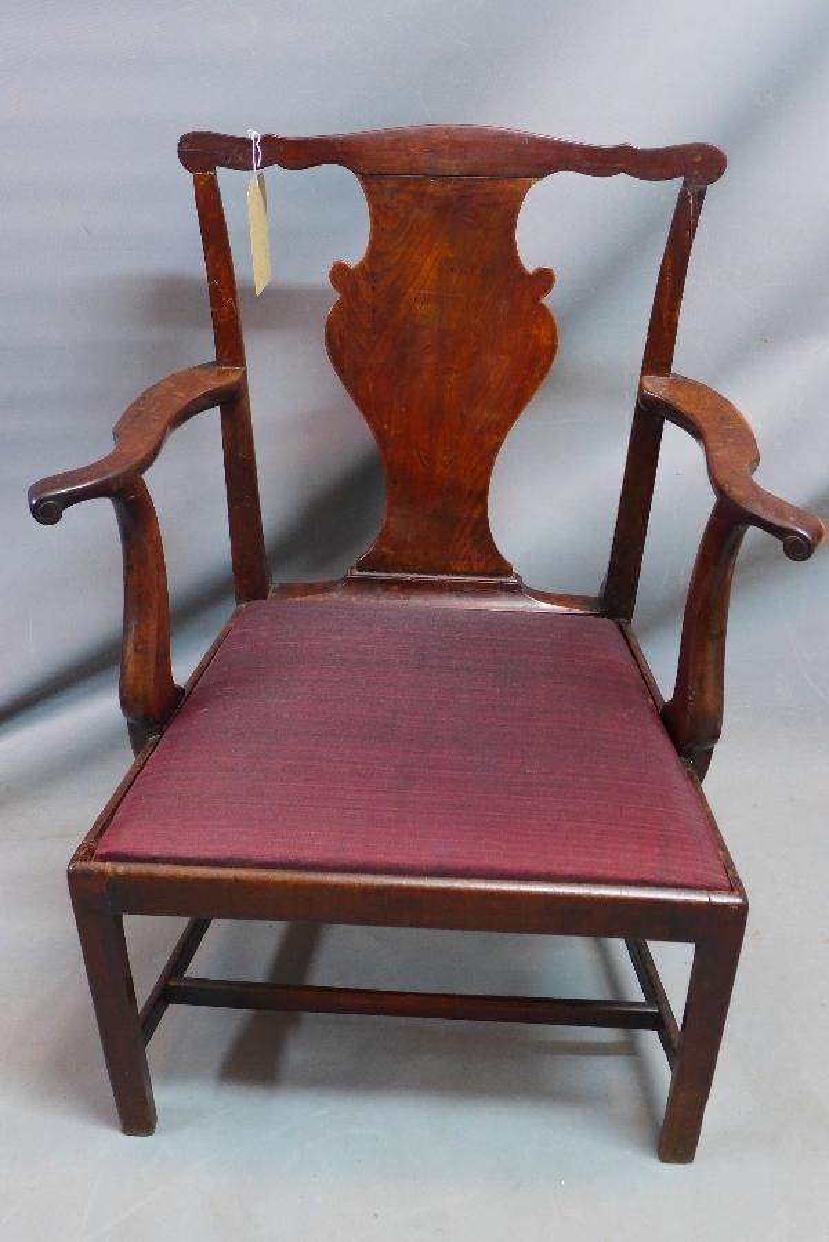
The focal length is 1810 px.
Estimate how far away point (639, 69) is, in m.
2.065
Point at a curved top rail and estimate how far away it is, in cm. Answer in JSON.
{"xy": [452, 155], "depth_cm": 186.7}
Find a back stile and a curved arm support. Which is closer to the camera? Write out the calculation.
Back stile: pixel (643, 417), depth ≈ 194.7 cm
Curved arm support: pixel (143, 527), depth ≈ 174.3 cm
Compare the depths: 174.3 < 194.7
Answer: curved arm support
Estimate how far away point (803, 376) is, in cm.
225.5
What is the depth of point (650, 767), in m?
1.678
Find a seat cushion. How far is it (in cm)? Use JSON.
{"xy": [423, 752], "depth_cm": 168.8}
